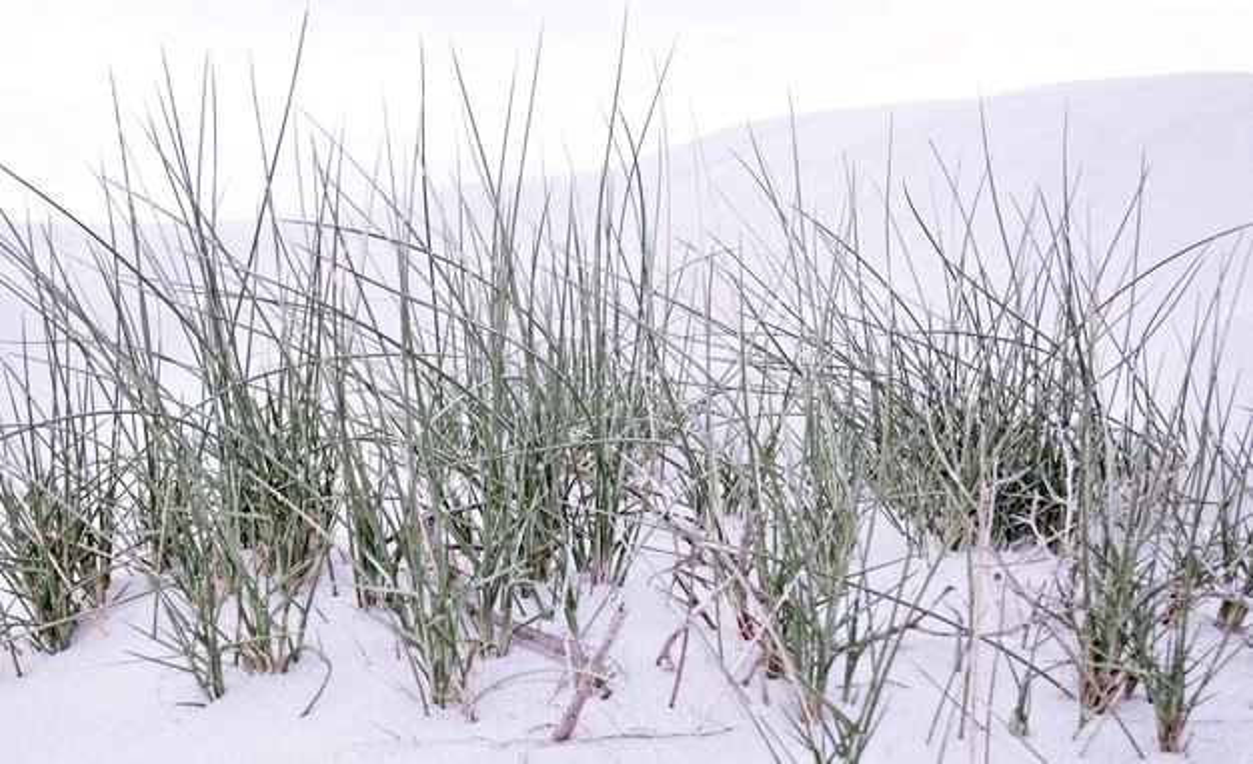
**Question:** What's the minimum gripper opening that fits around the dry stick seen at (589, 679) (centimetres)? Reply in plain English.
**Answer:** The real-world width of the dry stick seen at (589, 679) is close to 1.8cm.

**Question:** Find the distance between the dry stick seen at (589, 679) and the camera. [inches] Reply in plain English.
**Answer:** The dry stick seen at (589, 679) has a depth from the camera of 76.2in.

